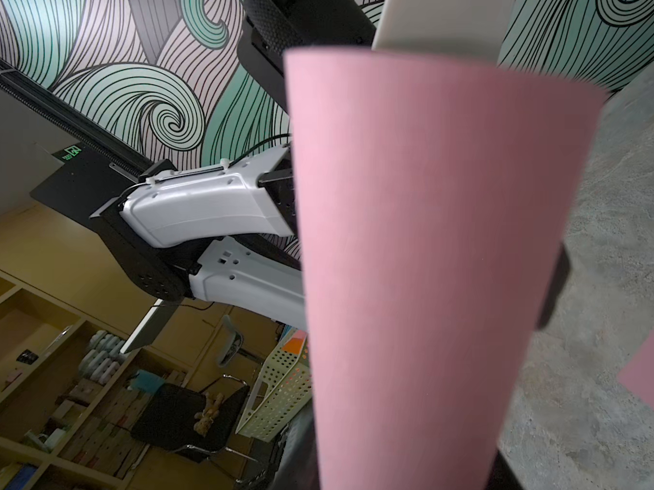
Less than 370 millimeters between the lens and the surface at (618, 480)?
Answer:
yes
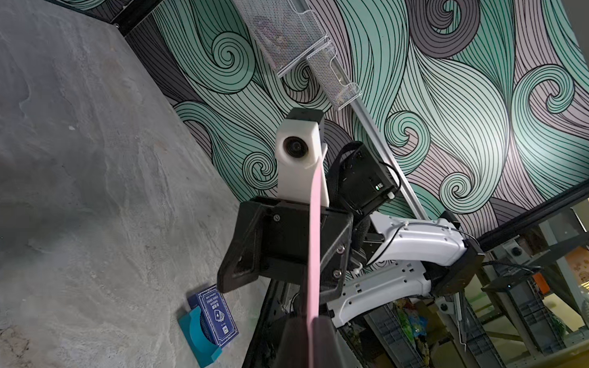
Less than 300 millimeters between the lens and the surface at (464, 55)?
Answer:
no
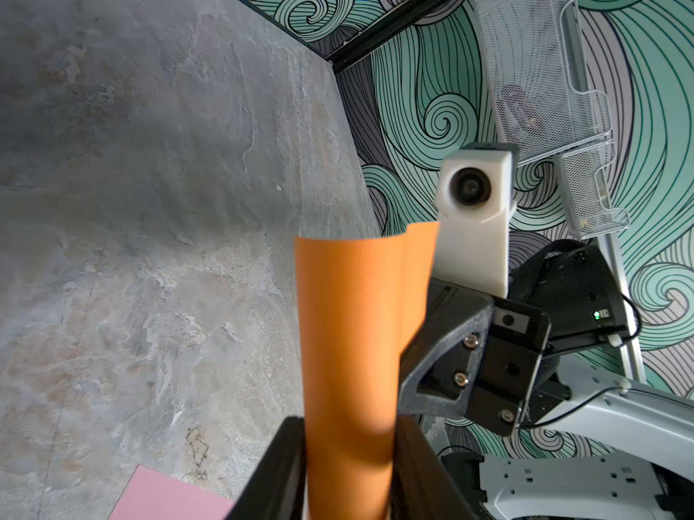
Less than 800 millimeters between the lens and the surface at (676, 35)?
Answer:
yes
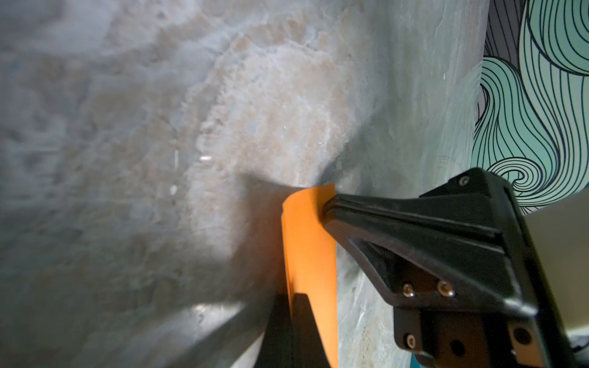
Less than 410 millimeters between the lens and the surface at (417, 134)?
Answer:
yes
